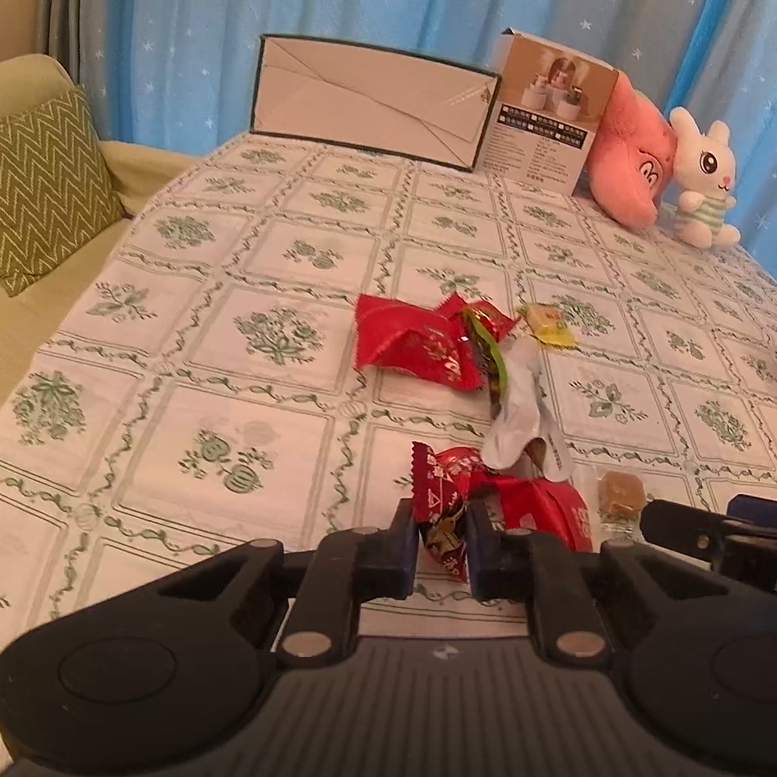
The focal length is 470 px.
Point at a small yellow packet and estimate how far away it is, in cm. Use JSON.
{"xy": [548, 323], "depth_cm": 30.0}
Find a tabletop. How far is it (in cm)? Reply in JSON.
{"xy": [206, 352], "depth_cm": 22.2}
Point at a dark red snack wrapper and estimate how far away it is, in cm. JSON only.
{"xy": [441, 502], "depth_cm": 14.3}
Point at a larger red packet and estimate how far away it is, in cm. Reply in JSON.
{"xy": [416, 342], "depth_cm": 23.1}
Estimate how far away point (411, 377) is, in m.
0.249
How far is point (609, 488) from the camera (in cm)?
21.8
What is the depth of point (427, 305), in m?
0.300
